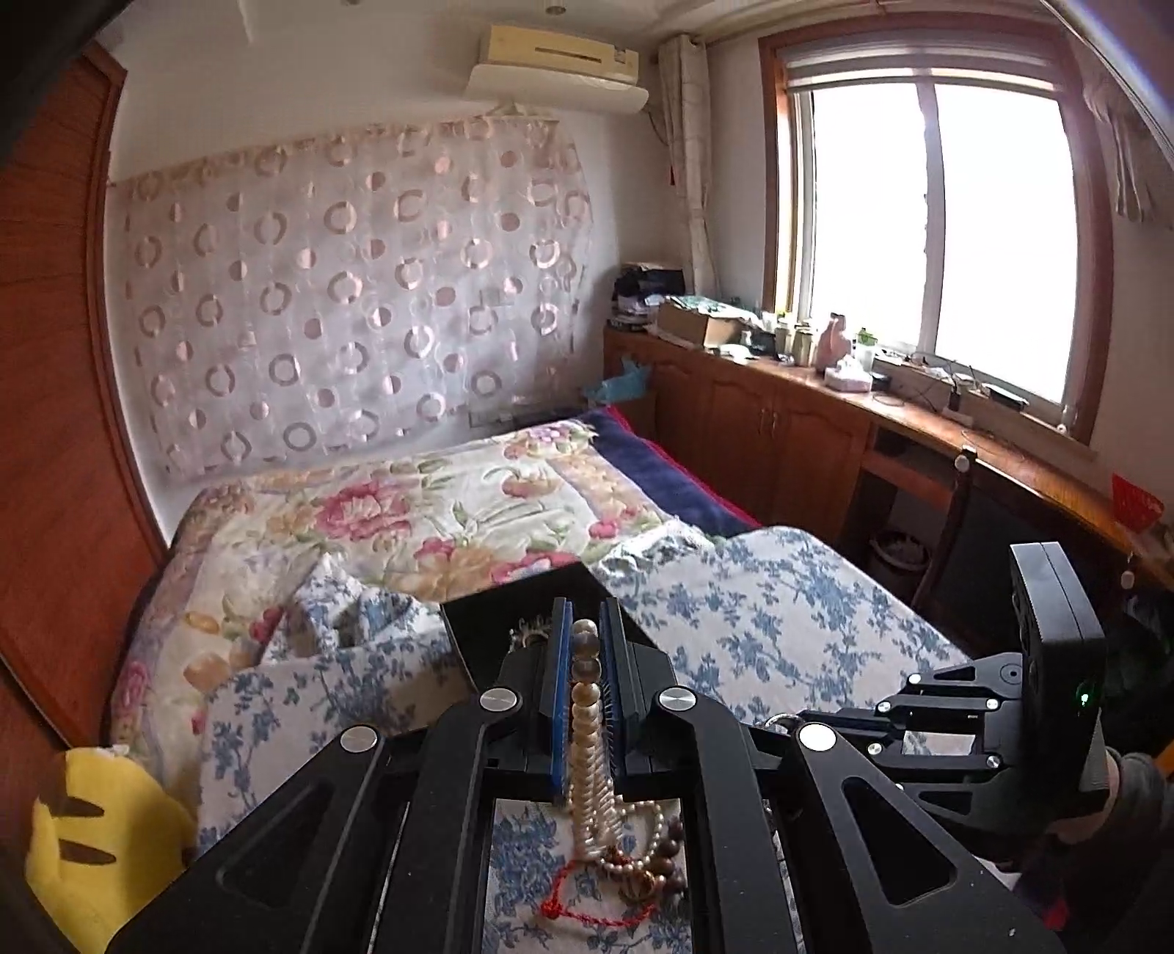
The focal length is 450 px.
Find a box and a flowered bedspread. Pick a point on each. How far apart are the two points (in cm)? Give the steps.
Box: at (478, 621), depth ≈ 35.5 cm
Flowered bedspread: at (764, 621), depth ≈ 39.7 cm
Offset across the image ≈ 25.8 cm
Depth offset = 39.7 - 35.5 = 4.2 cm
Total distance = sqrt(offset across the image^2 + depth offset^2) = sqrt(25.8^2 + 4.2^2) = 26.1 cm
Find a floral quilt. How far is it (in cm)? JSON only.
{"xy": [446, 525], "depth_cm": 104.8}
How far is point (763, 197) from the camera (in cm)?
160.8
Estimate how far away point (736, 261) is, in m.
1.88
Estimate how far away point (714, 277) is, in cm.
199.6
